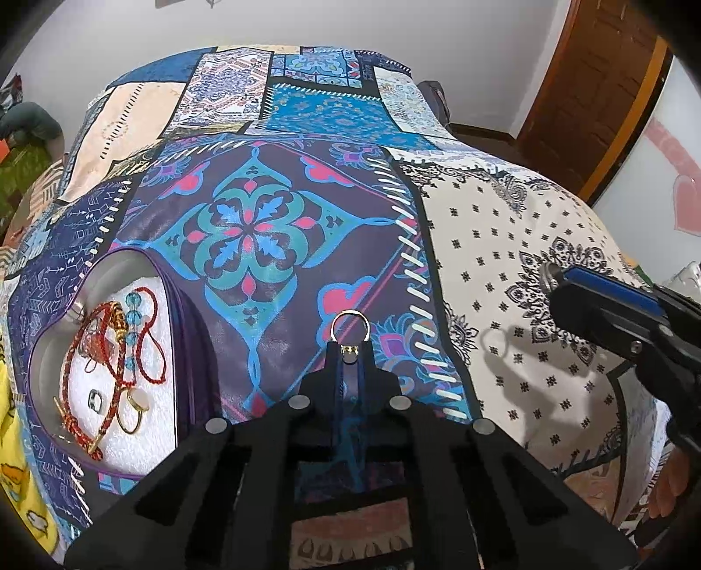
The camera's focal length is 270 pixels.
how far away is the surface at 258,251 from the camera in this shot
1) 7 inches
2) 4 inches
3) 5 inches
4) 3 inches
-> 3
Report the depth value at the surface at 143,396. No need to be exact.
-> 3 inches
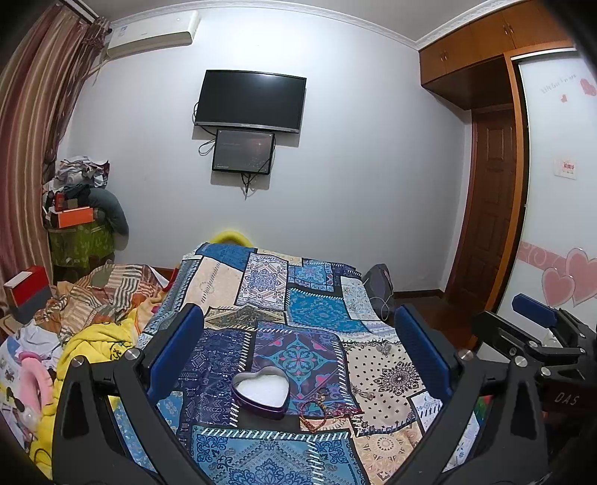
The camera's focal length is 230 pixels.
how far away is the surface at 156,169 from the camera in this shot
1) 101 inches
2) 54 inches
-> 2
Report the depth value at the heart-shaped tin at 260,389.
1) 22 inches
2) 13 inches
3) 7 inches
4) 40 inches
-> 2
